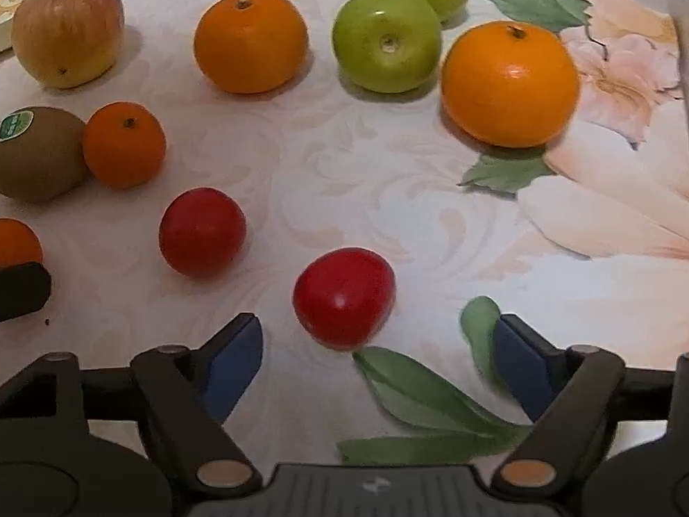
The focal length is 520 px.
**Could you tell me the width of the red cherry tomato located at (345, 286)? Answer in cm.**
3.4

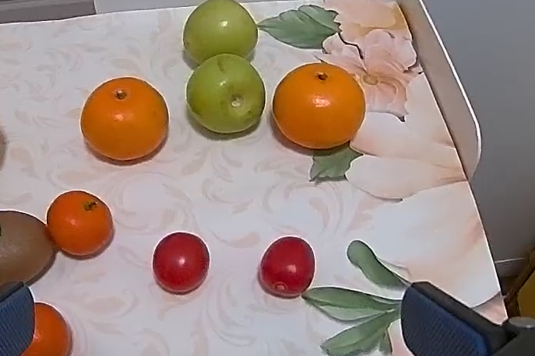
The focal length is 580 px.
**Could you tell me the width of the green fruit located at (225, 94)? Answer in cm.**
5.3

